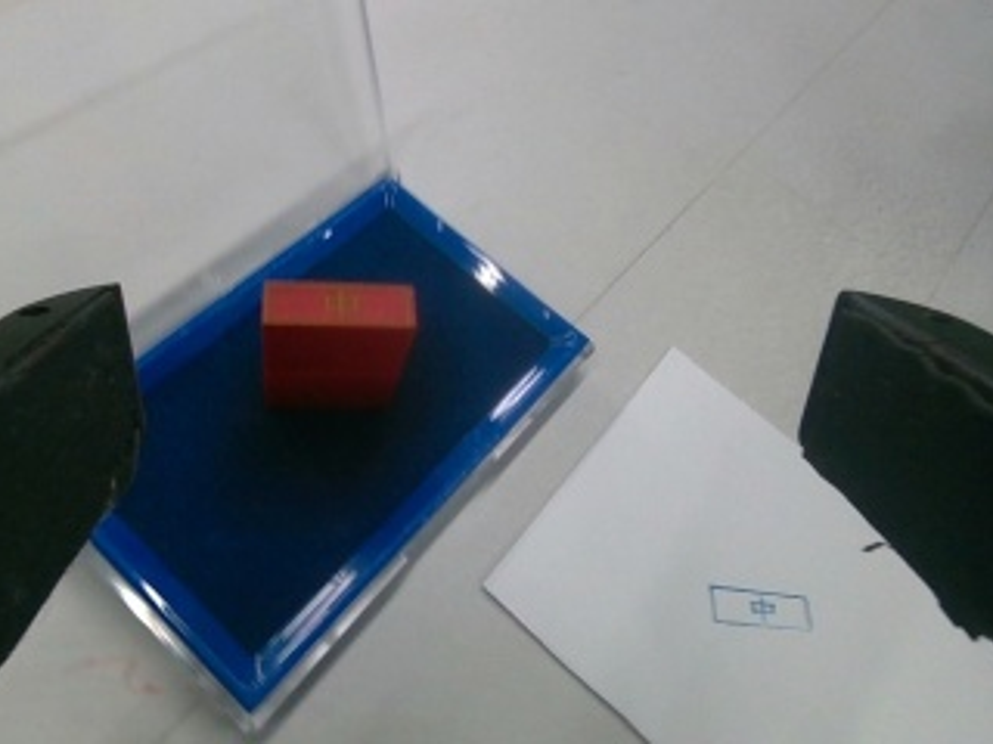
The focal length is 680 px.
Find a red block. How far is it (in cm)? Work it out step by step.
Position in the image: (336, 342)
Edge pixels: (262, 344), (414, 344)
Span in pixels = 414 - 262 = 152 px
True span ~ 3.3 cm
Distance = focal length * true span / span in pixels = 680 * 3.3 / 152 = 14.8 cm
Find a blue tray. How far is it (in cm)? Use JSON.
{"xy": [234, 658], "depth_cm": 14.6}
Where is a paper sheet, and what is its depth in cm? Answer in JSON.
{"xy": [699, 528], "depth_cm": 19.6}
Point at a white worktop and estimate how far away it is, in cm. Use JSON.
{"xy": [730, 172], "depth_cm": 27.1}
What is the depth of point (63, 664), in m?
0.152
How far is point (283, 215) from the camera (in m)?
0.219
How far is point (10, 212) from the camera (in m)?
0.149
